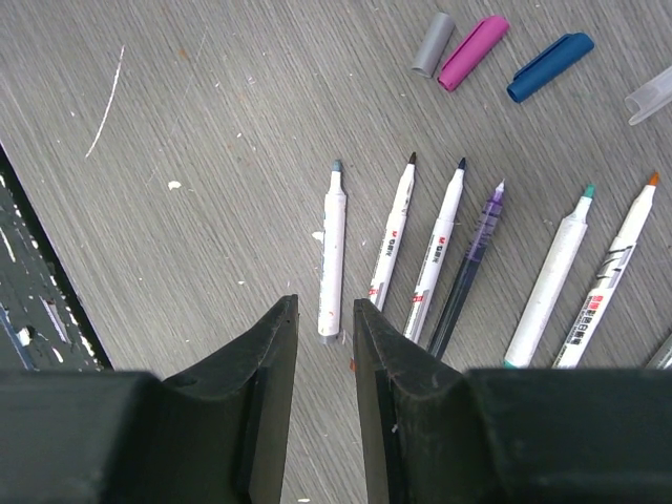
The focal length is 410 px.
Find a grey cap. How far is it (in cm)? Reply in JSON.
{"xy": [427, 57], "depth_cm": 22.2}
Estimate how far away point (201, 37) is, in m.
0.26
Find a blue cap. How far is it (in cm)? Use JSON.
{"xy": [570, 47], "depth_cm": 20.3}
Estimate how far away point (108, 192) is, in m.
0.29
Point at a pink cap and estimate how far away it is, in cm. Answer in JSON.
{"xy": [490, 28], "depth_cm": 21.0}
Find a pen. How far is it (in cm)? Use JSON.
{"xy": [622, 249], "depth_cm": 21.2}
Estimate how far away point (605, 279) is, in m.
0.22
